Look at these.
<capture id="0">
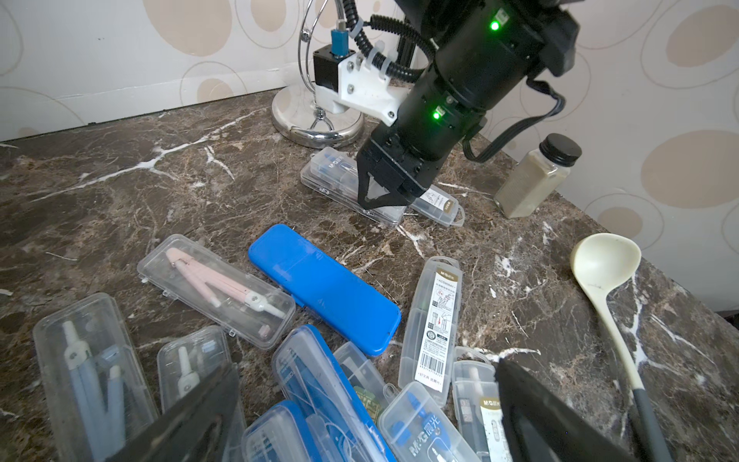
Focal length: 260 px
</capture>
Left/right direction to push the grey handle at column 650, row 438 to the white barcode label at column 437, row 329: left.
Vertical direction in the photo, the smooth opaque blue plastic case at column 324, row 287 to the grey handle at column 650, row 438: down.
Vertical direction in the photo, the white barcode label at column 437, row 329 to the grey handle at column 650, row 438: down.
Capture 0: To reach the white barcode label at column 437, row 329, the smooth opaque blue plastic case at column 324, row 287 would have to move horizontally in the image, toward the right.
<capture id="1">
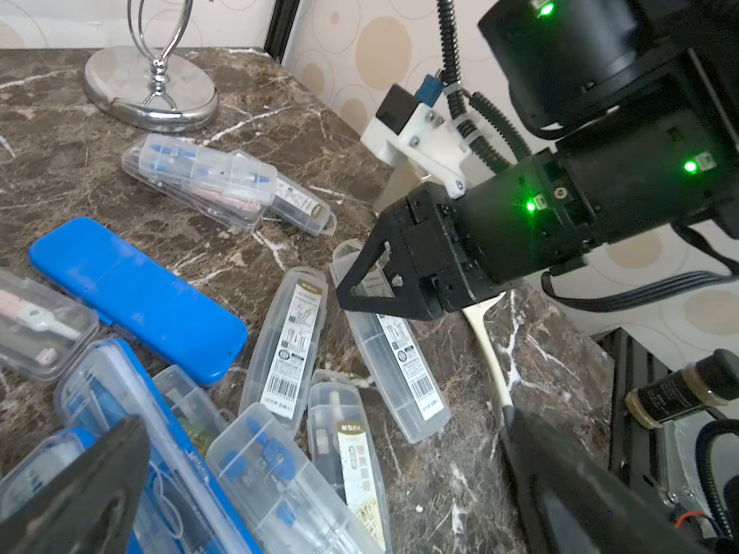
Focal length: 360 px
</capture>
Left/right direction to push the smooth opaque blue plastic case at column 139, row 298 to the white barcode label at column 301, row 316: right.
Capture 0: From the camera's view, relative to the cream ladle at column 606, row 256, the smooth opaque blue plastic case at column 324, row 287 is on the left.
